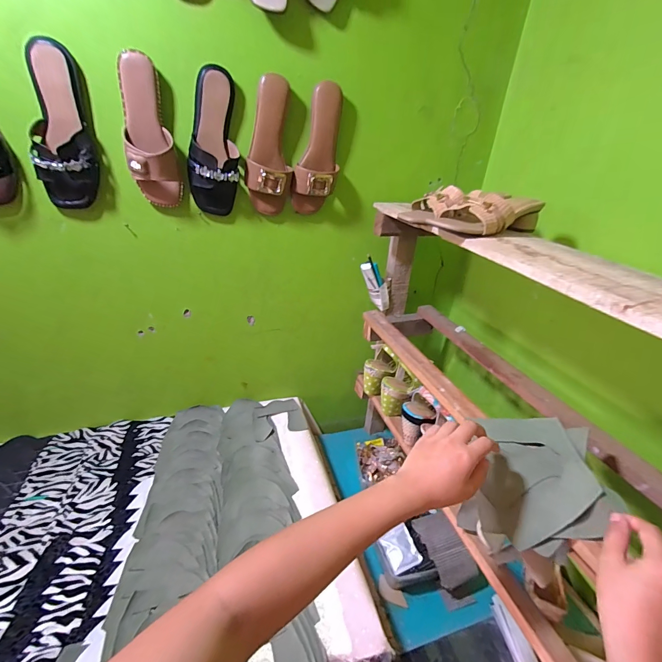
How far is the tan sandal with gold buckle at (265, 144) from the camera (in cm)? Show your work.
Edges: (268, 73), (268, 216)
True span ≈ 28.8 cm
Span in the image = 216 - 73 = 143 px
Focal length ≈ 350 px
Distance = focal length · true span / span in the image = 350 · 28.8 / 143 = 70.5 cm
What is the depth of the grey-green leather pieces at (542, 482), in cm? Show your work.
Edges: (458, 512), (627, 511)
True span ≈ 22.1 cm
Span in the image = √((627 - 458)² + (512 - 511)²) = 169 px
Distance = focal length · true span / span in the image = 350 · 22.1 / 169 = 45.8 cm
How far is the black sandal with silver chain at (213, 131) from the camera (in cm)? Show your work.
Edges: (214, 64), (214, 216)
True span ≈ 29.1 cm
Span in the image = 216 - 64 = 152 px
Distance = focal length · true span / span in the image = 350 · 29.1 / 152 = 67.0 cm
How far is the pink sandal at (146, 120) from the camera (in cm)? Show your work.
Edges: (126, 49), (165, 208)
True span ≈ 29.4 cm
Span in the image = √((165 - 126)² + (208 - 49)²) = 164 px
Distance = focal length · true span / span in the image = 350 · 29.4 / 164 = 62.7 cm
